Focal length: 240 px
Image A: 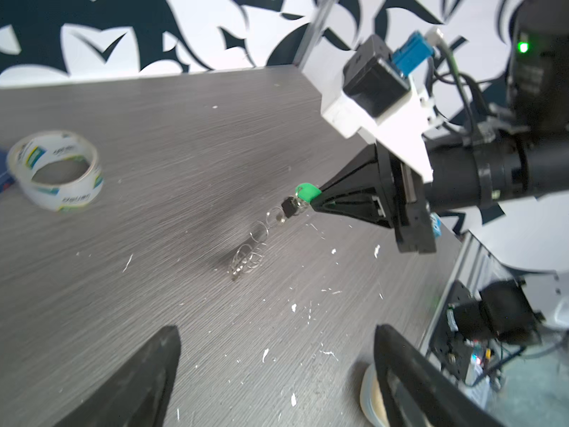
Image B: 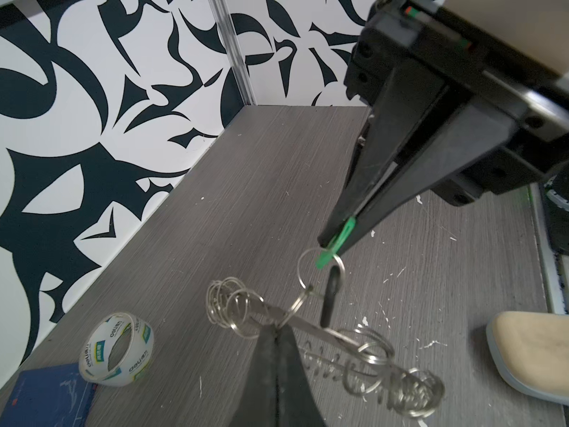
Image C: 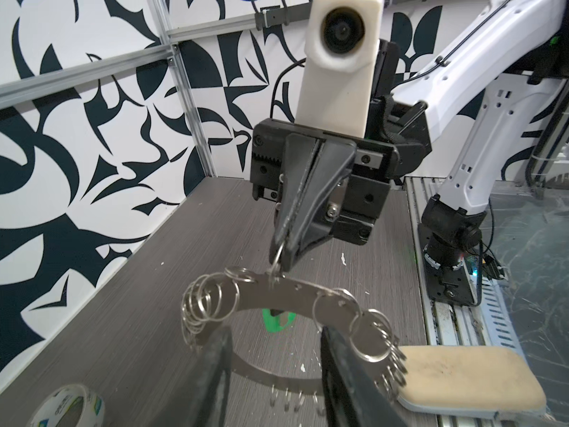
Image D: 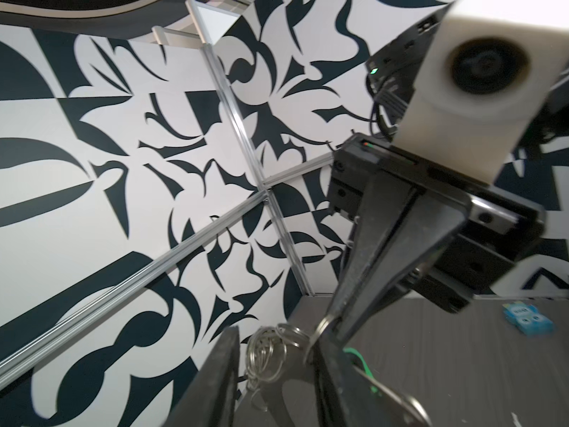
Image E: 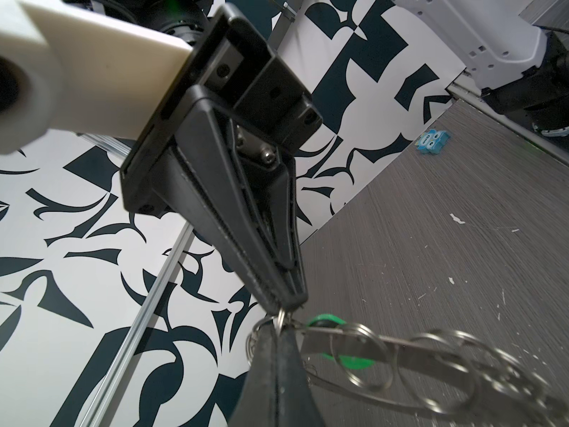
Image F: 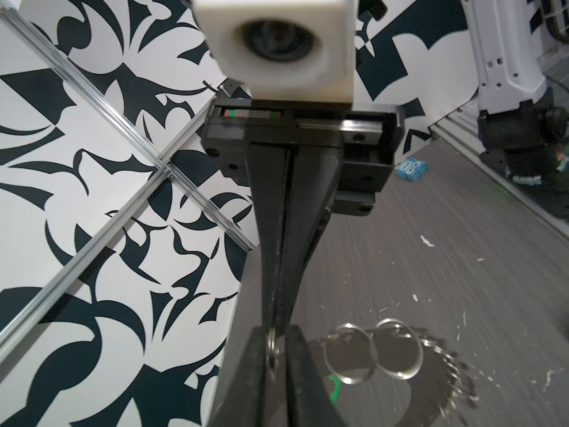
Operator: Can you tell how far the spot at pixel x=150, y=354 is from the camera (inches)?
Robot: 21
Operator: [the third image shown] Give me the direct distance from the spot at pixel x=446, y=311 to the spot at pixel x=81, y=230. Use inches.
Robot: 31
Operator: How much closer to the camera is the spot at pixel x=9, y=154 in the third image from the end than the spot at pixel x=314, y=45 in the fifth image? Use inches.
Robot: 8
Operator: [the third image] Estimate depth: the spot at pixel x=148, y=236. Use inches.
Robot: 29
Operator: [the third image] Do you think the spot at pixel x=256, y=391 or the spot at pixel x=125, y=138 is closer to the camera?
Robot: spot at pixel x=256, y=391
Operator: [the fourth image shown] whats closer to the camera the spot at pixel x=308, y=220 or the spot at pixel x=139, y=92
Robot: spot at pixel x=139, y=92
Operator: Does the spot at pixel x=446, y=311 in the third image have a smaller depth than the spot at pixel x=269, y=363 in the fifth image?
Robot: no
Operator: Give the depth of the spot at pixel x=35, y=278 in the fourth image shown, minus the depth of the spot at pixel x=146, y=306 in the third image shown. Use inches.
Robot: -5
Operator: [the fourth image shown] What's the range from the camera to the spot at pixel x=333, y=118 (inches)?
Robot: 28
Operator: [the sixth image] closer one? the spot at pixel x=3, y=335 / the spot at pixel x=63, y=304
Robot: spot at pixel x=3, y=335
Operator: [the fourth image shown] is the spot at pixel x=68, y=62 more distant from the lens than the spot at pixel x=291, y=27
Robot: no
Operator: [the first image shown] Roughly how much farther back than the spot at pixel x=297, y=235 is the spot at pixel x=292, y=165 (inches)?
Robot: 4
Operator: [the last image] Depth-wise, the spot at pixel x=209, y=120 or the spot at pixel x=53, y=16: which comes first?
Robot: spot at pixel x=209, y=120
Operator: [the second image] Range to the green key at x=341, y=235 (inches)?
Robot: 4
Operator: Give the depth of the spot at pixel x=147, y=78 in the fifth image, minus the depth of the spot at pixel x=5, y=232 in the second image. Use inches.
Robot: -11
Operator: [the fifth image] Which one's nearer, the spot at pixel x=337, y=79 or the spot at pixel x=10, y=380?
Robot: spot at pixel x=10, y=380
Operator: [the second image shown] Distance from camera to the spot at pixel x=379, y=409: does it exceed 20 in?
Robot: no
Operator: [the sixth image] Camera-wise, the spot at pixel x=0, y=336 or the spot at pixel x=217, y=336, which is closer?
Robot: spot at pixel x=0, y=336
